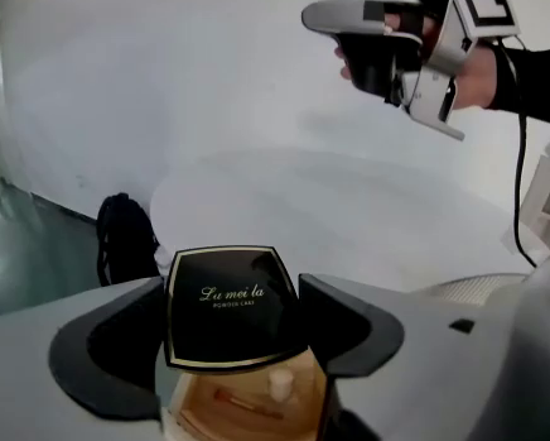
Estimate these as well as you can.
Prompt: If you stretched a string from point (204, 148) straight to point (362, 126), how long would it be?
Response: 24.2 inches

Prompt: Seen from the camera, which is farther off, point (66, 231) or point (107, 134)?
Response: Point (66, 231) is the farther one.

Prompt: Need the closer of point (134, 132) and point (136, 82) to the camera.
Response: The nearer one is point (136, 82).

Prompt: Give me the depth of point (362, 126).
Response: 24.4 inches from the camera.

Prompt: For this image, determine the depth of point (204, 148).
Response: Looks like 27.8 inches.

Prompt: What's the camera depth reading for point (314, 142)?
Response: 26.2 inches.

